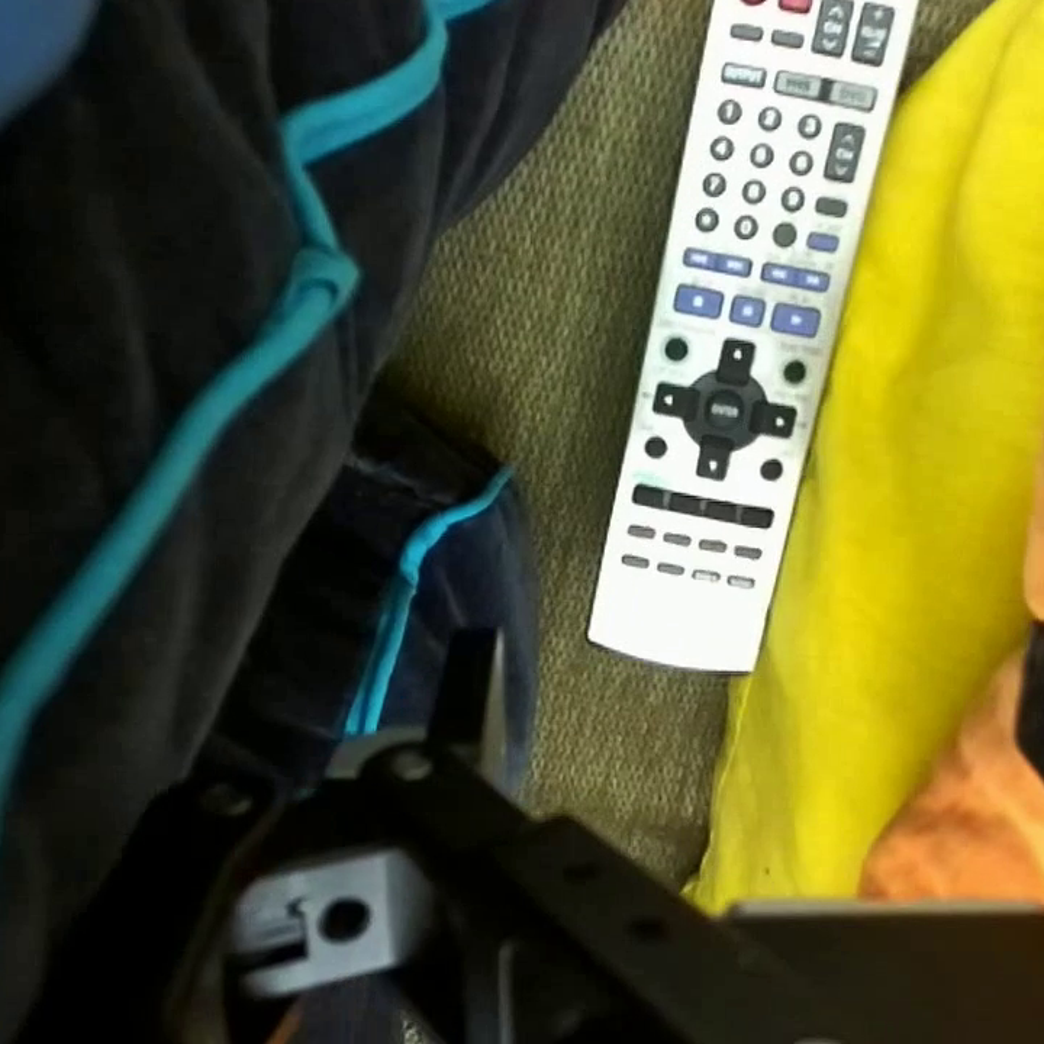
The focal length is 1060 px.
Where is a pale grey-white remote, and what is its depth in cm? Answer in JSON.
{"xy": [804, 55], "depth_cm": 27.3}
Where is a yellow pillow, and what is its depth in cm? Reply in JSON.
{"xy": [901, 614], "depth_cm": 26.3}
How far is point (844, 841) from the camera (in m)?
0.278
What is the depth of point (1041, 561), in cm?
18.6
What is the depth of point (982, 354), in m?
0.250
